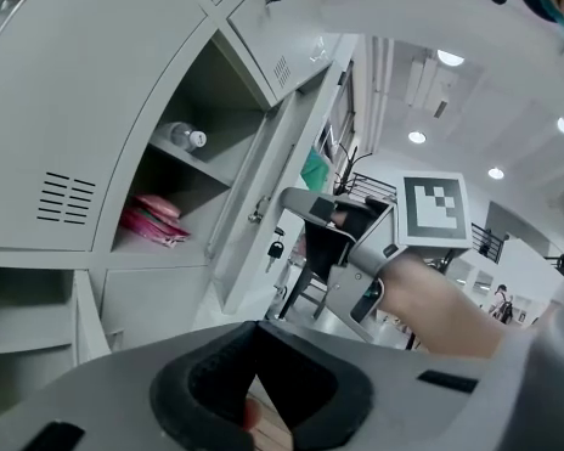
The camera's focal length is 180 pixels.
Q: How far from the camera would you say the point at (208, 106) is in centimeters? A rough figure will do. Say it as you would aloud.
A: Fifty-three centimetres
Q: distance from camera to the point at (387, 179) in centimeters? A rough figure will do. Say it as you would aloud.
A: Five hundred eighty-six centimetres
Q: Of the point at (214, 136) and the point at (158, 95), which lies nearer to the camera?
A: The point at (158, 95)
Q: How far from the point at (208, 106) is the point at (264, 111) in centimeters? A rough figure will do. Say it as you would aloud.
A: Twenty-three centimetres
